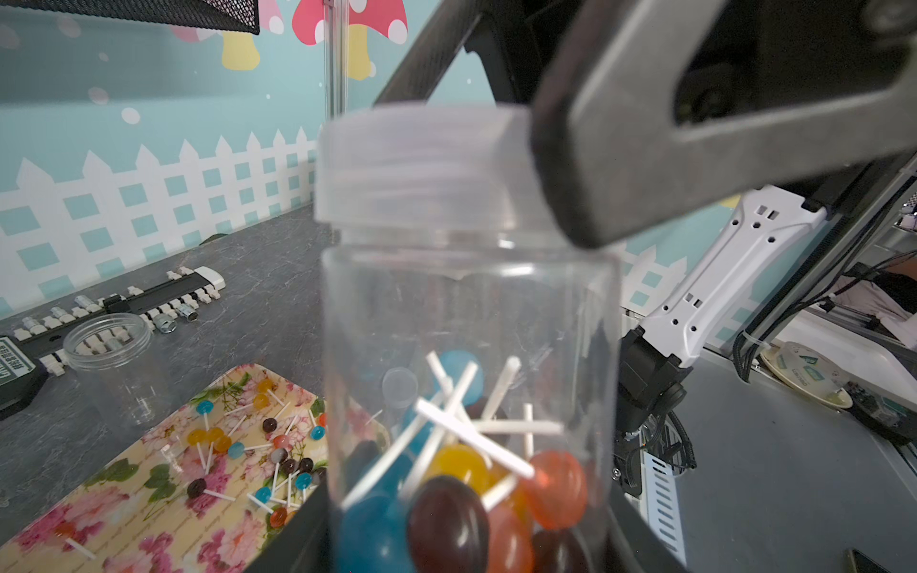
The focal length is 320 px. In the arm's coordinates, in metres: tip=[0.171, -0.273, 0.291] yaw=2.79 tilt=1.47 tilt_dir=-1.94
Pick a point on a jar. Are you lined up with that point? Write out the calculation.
Jar: pixel (471, 322)
Spot straight below the gripper: below the picture
Offset right in the picture: about -0.011 m
Offset up in the picture: about -0.008 m, after correcting for the viewing angle (in raw pixels, the point is above the landing spot)
Picture right, in the arm's axes = (cos(yaw), sin(yaw)) = (cos(2.79), sin(2.79)) = (-0.939, 0.344)
Picture up, in the arm's axes = (-sin(yaw), cos(yaw)) = (-0.344, -0.939)
Move = offset right * picture right + offset up * picture up = -0.011 * (-0.939, 0.344) + (-0.008) * (-0.344, -0.939) = (0.013, 0.004) m
New position = tip + move = (0.171, -0.273) + (0.013, 0.004) = (0.184, -0.269) m
Length of the move = sqrt(0.013^2 + 0.004^2) = 0.014 m
Lined up (within 0.02 m)? 0.014 < 0.02, so yes
